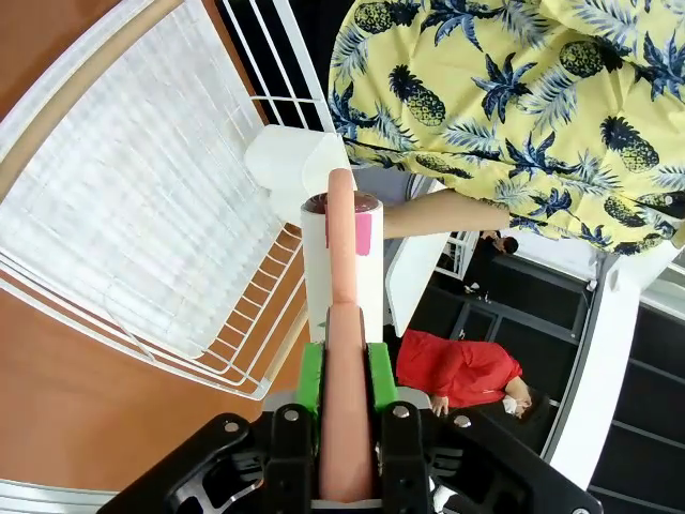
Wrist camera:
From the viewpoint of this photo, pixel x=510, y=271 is 520.6 cm away.
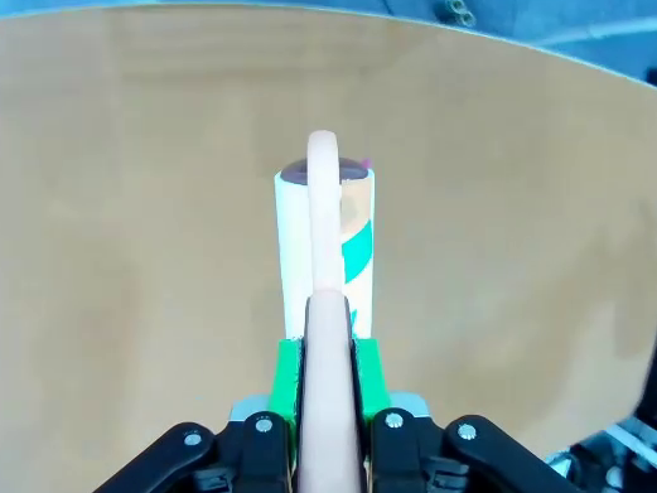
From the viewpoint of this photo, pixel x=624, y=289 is 61.0 cm away.
